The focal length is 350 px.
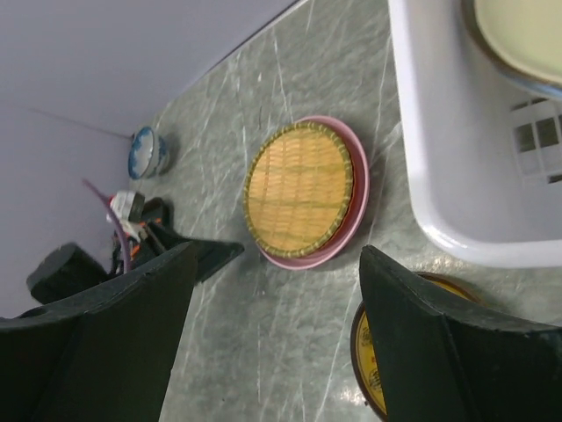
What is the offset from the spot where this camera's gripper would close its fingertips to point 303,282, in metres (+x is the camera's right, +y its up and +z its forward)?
(0.025, -0.077, 0.299)

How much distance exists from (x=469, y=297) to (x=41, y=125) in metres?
0.952

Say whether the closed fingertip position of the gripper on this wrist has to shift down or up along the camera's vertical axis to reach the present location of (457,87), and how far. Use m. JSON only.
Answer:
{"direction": "up", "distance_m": 0.106}

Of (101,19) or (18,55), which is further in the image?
(18,55)

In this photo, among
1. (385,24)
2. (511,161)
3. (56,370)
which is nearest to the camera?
(56,370)

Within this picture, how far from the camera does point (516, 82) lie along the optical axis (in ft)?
0.754

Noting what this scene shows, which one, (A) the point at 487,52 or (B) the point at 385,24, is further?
(B) the point at 385,24

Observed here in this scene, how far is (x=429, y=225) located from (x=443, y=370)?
0.123 metres

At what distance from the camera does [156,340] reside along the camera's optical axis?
4.25 inches

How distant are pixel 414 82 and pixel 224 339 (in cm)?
46.7

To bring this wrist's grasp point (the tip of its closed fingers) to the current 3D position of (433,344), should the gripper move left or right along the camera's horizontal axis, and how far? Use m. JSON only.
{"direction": "right", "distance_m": 0.036}

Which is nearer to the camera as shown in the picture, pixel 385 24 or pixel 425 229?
pixel 425 229

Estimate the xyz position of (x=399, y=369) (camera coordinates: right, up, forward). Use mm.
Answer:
(31, -44, 95)

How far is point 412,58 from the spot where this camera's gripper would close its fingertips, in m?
0.148

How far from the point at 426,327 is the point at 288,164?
409 mm

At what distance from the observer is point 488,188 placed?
0.789 ft

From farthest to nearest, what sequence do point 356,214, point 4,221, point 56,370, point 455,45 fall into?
1. point 4,221
2. point 356,214
3. point 455,45
4. point 56,370

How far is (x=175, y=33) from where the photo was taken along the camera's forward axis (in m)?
0.626

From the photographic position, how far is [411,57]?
207 millimetres

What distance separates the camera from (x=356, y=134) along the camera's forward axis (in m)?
0.431

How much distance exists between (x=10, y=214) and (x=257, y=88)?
60.8 centimetres

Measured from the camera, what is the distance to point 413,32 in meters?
0.214

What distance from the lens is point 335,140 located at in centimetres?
41.8

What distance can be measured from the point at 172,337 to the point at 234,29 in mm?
630

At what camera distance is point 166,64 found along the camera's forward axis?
703 millimetres

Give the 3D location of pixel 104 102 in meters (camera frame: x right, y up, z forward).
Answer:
(-0.435, 0.254, 0.814)

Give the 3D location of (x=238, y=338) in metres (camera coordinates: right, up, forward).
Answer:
(-0.074, -0.192, 0.513)
